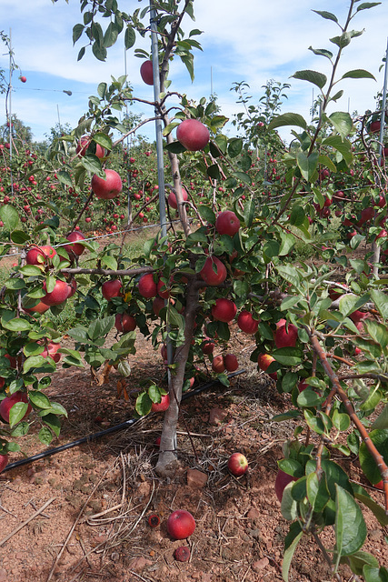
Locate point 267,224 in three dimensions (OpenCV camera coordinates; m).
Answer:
(0.23, -0.21, 1.22)

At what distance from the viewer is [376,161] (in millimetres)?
2357

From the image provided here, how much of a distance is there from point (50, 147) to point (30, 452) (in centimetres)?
131

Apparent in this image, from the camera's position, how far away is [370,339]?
79 cm

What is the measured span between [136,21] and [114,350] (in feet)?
3.49

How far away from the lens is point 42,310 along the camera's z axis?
1.25 meters

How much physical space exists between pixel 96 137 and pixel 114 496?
1276 millimetres

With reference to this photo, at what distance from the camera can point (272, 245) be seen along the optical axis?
3.63ft

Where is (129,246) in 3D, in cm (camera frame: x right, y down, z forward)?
(-98, -67, 608)

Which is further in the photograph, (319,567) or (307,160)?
(319,567)

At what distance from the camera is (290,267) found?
87cm

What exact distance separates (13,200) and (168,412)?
420 centimetres

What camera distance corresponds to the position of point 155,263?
130 cm

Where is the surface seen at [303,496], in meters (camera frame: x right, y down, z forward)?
(0.15, 0.28, 0.55)

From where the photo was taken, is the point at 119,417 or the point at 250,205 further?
the point at 119,417

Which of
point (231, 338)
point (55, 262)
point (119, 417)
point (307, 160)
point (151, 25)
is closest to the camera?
point (307, 160)

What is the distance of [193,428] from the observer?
182 centimetres

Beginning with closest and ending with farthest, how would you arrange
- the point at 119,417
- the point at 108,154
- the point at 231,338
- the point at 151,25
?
1. the point at 151,25
2. the point at 108,154
3. the point at 119,417
4. the point at 231,338

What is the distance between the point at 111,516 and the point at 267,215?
119 cm

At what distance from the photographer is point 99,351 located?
118cm

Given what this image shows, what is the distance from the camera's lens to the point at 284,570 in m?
0.49

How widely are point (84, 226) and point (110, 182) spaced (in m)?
6.42
